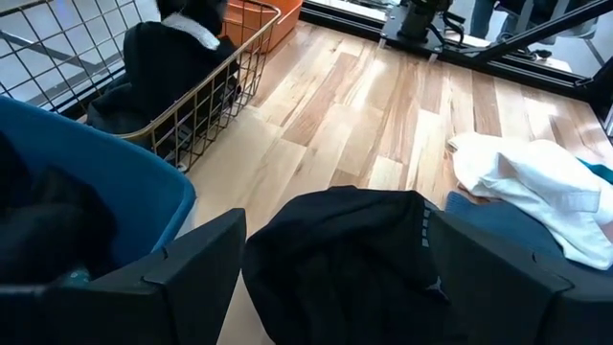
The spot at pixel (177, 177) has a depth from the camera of 17.8 centimeters.
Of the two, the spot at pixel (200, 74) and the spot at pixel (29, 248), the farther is the spot at pixel (200, 74).
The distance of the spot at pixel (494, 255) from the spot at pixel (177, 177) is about 16.1 centimeters.
